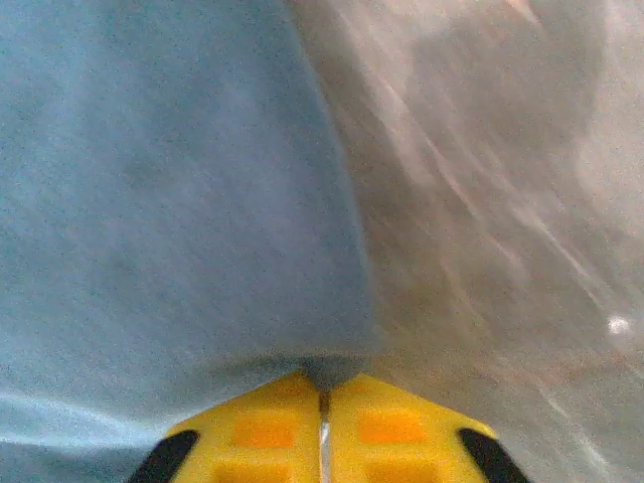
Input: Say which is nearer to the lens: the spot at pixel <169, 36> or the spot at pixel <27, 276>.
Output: the spot at pixel <169, 36>
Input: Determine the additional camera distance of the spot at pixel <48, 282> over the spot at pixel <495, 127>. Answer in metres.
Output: 0.037 meters
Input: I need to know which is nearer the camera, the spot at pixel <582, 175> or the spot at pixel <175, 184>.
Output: the spot at pixel <582, 175>
